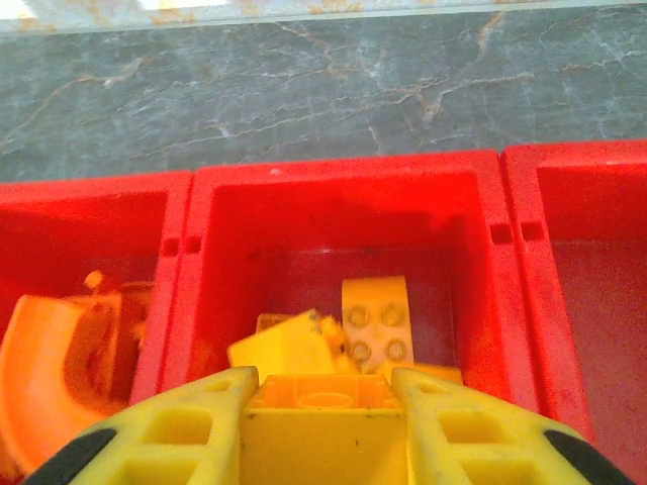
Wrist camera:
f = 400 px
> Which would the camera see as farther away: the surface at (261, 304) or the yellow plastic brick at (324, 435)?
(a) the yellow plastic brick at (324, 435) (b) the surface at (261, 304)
b
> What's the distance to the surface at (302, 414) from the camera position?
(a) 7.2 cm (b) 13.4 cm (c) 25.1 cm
a
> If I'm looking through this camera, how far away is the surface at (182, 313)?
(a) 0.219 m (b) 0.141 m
b
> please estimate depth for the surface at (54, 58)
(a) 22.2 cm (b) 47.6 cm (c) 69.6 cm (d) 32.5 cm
d
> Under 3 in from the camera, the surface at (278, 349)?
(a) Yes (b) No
b
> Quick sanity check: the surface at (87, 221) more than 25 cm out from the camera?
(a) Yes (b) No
b
